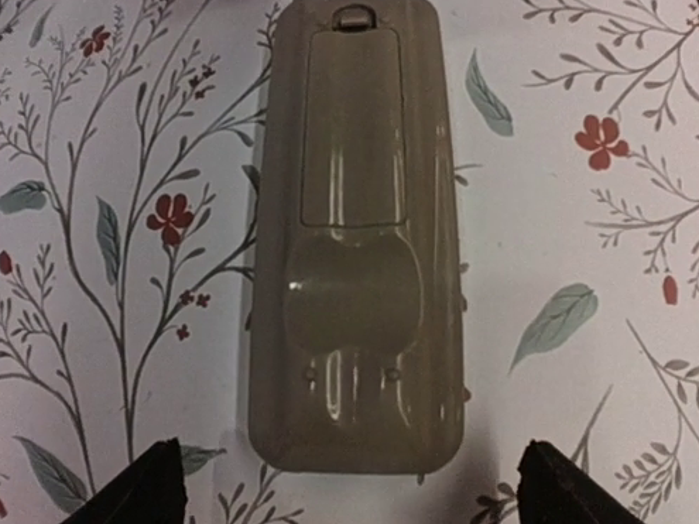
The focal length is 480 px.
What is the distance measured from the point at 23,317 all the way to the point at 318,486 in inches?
4.16

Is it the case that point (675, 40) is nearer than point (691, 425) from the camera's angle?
No

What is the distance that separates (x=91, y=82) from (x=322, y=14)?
92 millimetres

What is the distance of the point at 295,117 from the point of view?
115mm

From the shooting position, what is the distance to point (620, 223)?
0.123m

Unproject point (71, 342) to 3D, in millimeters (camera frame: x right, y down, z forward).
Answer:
(-83, 25, 128)

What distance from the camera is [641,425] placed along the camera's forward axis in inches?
4.32

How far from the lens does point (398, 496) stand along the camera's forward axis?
0.112 metres

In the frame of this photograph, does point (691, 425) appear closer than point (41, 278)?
Yes

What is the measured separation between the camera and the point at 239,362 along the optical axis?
12.3 centimetres

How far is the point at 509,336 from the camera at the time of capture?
0.119 meters

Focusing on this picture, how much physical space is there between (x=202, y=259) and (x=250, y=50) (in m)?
0.072

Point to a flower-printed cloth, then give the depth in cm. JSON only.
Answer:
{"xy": [637, 360], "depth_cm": 11.4}

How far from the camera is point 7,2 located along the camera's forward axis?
17.1 cm

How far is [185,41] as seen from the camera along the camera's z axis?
150mm

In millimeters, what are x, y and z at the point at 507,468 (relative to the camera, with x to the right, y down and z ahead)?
(40, 53, 111)

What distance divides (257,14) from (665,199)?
14.8 cm

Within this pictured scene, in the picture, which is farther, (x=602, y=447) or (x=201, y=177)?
(x=201, y=177)
